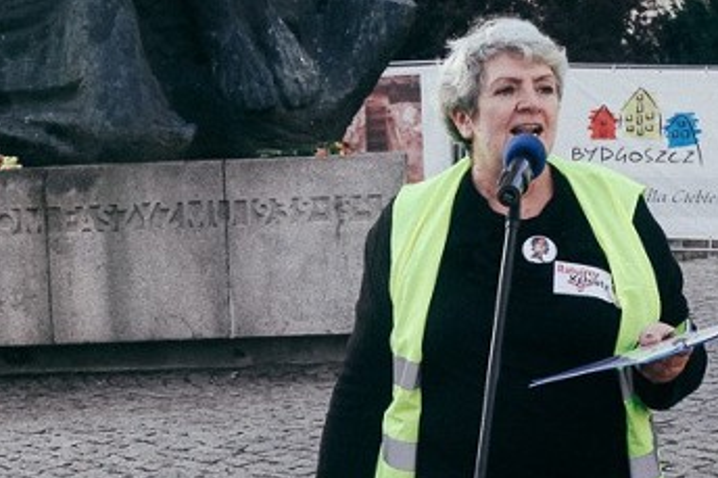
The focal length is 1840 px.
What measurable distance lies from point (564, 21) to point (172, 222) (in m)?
34.2

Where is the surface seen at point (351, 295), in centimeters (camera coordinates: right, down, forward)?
(-4, 31, 1021)

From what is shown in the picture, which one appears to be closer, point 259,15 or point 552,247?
point 552,247

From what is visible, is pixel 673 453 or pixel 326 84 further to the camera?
pixel 326 84

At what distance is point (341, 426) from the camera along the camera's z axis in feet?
12.5

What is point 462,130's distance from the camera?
3835 millimetres

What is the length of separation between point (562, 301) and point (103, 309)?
6.78 m

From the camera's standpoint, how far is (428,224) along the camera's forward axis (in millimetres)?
3718

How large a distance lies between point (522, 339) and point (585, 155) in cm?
1759

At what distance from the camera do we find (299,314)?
10.2 metres

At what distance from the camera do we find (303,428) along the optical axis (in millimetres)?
8478

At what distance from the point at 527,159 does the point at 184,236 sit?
6.98 meters

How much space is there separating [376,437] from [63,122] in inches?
251

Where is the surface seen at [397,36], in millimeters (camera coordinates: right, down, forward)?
(223, -1177, 10850)

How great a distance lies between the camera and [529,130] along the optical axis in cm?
365

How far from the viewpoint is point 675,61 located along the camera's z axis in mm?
40742

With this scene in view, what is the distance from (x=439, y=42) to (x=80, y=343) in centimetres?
3225

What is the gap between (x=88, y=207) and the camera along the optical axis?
1001cm

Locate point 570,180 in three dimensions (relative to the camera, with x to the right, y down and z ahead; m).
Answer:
(0.43, -0.12, 3.73)

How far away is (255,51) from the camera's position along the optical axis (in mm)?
10359

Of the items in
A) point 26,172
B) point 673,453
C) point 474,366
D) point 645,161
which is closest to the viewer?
point 474,366

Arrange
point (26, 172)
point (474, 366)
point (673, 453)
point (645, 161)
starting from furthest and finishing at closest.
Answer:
1. point (645, 161)
2. point (26, 172)
3. point (673, 453)
4. point (474, 366)
